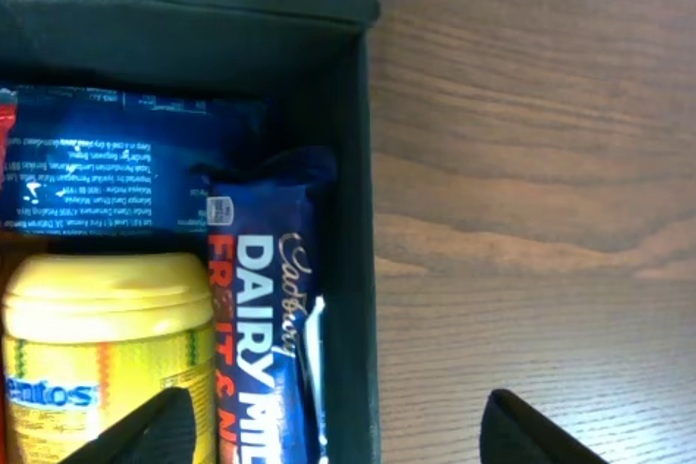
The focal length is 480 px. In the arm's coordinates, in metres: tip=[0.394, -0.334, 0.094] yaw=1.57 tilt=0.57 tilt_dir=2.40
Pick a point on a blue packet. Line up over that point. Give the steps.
Blue packet: at (263, 209)
Going straight down, the gripper lands at: (271, 359)
Error right in the image ≈ -0.003 m
Error up in the image ≈ 0.042 m
Image right, in the arm's axes = (cos(yaw), sin(yaw)) = (cos(1.57), sin(1.57)) = (0.001, 1.000)
Image up, in the arm's axes = (-sin(yaw), cos(yaw)) = (-1.000, 0.001)
Move = error right · image right + error up · image up = -0.003 · (0.001, 1.000) + 0.042 · (-1.000, 0.001) = (-0.042, -0.003) m
New position = tip + move = (0.394, -0.334) + (-0.042, -0.003) = (0.352, -0.337) m
Length of the move = √((-0.042)² + (-0.003)²) = 0.042 m
Lined up before the move (within 0.02 m)? 0.042 ≥ 0.02, so no
